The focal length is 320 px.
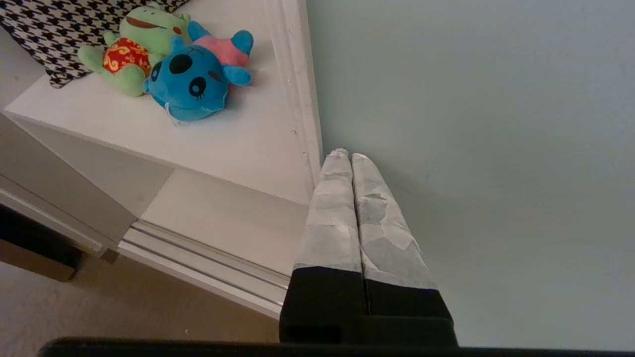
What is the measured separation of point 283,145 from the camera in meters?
0.481

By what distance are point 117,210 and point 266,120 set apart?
2.081 ft

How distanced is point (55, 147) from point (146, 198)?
313 mm

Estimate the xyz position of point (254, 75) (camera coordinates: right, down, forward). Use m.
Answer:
(-0.113, -0.185, 0.564)

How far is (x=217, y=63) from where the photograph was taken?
491 millimetres

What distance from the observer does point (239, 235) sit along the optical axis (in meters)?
0.911

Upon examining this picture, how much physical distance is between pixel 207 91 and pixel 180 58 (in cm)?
6.2

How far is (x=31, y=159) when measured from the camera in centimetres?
64.9

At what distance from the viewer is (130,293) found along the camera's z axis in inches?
35.89

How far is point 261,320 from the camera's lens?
86.0 centimetres

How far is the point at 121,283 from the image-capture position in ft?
3.046

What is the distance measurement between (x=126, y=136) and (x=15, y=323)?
808mm

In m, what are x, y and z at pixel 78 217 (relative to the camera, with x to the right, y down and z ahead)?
(-0.595, 0.096, 0.775)

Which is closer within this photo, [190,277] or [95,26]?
[95,26]

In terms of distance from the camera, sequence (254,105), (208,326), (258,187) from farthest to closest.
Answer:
(208,326), (254,105), (258,187)

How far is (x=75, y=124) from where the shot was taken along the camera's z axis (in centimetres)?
53.3

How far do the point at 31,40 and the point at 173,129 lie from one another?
289 mm

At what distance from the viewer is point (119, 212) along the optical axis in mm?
891

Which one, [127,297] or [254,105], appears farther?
[127,297]

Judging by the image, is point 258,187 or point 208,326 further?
point 208,326

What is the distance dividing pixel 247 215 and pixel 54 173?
0.467m

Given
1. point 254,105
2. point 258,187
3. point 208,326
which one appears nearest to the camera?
point 258,187

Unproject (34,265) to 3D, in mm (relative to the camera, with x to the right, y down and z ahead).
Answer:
(-745, 228, 821)
